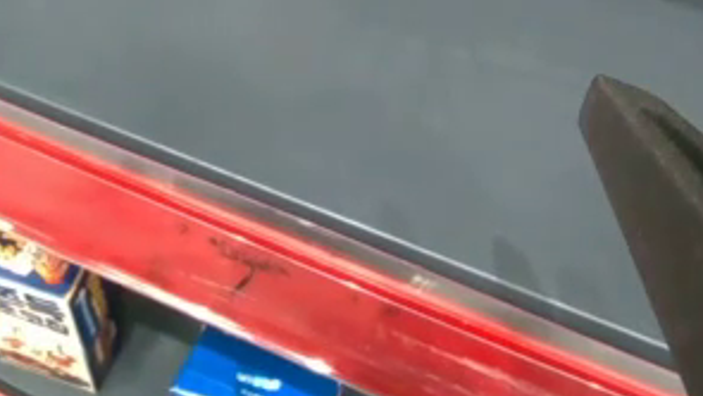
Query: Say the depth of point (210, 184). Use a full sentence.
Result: The estimated depth of point (210, 184) from the camera is 10.6 in.
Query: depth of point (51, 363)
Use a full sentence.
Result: The camera depth at point (51, 363) is 21.7 in.
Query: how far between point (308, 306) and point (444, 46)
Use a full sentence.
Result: The distance from point (308, 306) to point (444, 46) is 4.7 in.
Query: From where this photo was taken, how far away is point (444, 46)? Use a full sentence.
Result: From the viewpoint of this photo, point (444, 46) is 12.7 in away.
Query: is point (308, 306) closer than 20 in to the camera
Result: yes
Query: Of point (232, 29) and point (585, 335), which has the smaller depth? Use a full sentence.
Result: Point (232, 29) and point (585, 335) differ in depth, and the closer of them is point (585, 335).
